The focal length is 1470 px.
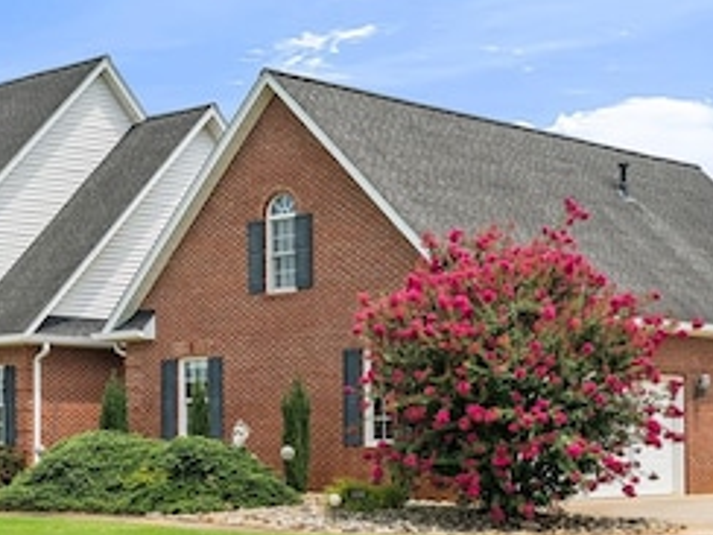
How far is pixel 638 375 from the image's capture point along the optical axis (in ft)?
61.4

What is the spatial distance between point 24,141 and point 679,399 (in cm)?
1413

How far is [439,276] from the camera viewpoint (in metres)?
18.9

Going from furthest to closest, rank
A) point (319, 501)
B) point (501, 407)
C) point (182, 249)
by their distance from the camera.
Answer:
1. point (182, 249)
2. point (319, 501)
3. point (501, 407)

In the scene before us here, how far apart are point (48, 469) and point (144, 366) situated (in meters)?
5.67

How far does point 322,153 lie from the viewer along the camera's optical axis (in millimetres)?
24305

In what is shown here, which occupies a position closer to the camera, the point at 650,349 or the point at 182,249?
the point at 650,349

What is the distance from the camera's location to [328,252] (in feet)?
79.2

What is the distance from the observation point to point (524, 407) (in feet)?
59.0

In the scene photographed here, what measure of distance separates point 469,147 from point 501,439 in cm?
1082

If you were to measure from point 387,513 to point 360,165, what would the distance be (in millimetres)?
6287

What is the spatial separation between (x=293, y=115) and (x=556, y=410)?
862 cm

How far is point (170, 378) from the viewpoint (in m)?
26.3

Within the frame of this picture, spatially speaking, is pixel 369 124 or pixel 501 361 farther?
pixel 369 124

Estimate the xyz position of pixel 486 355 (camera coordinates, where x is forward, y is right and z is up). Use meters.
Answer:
(18.00, 1.54, -1.06)

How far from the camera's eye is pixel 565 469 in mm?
18086

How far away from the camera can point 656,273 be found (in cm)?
2734

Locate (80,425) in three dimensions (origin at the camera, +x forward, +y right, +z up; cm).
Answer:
(2776, -527, -301)

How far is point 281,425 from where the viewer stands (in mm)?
24436

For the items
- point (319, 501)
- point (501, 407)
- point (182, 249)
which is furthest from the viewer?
point (182, 249)

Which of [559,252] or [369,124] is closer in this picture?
[559,252]

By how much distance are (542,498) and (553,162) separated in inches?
491

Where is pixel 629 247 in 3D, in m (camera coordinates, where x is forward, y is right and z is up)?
(28.03, 4.94, 0.34)
